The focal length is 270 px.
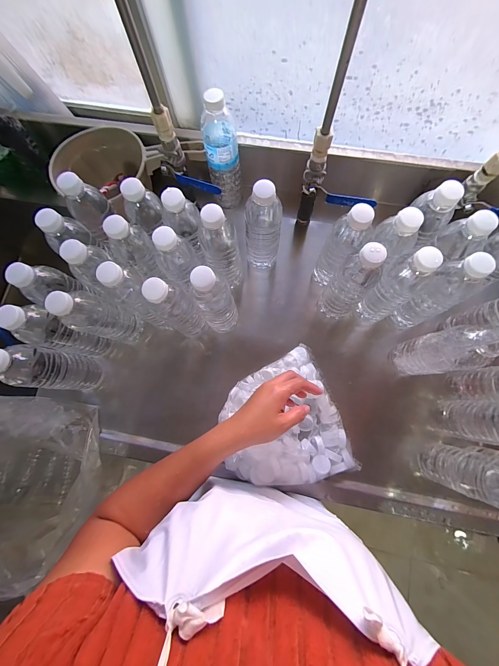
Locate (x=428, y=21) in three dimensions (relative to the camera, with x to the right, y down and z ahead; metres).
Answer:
(0.252, -0.438, 0.382)

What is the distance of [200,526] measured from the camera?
27.2cm

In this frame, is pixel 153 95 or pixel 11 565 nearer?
pixel 153 95

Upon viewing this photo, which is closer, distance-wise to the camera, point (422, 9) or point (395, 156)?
point (422, 9)

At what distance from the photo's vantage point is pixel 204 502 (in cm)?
31.4

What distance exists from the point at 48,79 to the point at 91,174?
0.236 m

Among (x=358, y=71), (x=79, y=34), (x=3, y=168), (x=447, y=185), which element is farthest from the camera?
(x=3, y=168)

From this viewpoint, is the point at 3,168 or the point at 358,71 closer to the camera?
the point at 358,71

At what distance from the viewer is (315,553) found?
24.6 centimetres

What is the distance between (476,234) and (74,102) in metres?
0.873

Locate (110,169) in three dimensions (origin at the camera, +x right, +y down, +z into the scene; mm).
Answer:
(-311, -364, 607)

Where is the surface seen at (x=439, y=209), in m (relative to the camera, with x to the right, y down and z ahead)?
(0.267, -0.173, 0.381)

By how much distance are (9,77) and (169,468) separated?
29.69 inches

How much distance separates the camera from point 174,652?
17.4cm

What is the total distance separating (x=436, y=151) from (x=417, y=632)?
734mm

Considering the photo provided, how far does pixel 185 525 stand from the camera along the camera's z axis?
10.90 inches

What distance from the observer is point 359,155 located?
1.643 feet

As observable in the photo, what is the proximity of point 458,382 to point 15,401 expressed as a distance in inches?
32.78

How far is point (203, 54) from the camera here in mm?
480

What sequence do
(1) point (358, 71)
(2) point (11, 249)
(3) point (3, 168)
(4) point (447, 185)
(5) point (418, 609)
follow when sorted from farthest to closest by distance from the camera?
(5) point (418, 609), (2) point (11, 249), (3) point (3, 168), (1) point (358, 71), (4) point (447, 185)

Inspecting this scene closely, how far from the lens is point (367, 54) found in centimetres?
43.0

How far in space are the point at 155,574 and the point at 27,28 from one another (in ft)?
3.000

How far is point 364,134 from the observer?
55.0 cm
